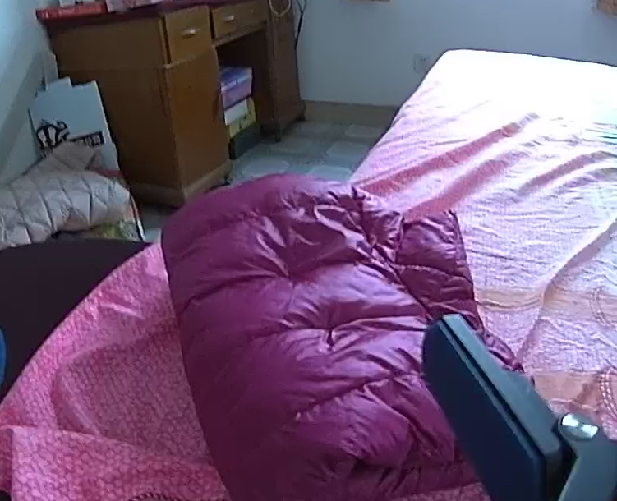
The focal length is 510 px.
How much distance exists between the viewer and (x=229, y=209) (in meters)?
0.400

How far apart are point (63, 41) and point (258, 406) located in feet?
5.793

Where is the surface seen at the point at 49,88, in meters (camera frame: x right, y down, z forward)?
(-0.916, -0.571, 1.559)

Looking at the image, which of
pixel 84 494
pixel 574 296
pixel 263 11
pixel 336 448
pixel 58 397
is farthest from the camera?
pixel 263 11

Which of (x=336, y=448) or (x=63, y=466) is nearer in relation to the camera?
(x=336, y=448)

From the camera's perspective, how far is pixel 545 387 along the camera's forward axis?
35.0 cm

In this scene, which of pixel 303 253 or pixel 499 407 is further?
pixel 303 253

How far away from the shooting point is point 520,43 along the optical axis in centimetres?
204.5

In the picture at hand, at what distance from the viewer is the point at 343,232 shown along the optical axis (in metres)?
0.383

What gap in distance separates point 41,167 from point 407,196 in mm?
1434

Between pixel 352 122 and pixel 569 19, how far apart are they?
4.025 feet

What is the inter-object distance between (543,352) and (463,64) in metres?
1.099

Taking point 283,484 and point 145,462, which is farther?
point 145,462

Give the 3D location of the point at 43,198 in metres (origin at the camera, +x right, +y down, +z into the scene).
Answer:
(-0.819, -0.148, 1.404)

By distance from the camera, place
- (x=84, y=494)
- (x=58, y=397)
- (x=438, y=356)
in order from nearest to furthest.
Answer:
(x=438, y=356) < (x=84, y=494) < (x=58, y=397)

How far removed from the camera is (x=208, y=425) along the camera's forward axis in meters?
0.293

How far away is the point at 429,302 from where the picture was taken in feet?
1.161

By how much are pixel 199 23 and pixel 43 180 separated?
0.763 meters

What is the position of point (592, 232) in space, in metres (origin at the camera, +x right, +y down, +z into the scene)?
(0.342, -0.008, 0.532)

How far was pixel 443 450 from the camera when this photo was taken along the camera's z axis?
259 millimetres

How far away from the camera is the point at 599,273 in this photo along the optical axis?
1.534 feet

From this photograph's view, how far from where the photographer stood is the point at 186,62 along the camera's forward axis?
156.7 centimetres

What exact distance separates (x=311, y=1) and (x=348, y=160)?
2.755 feet
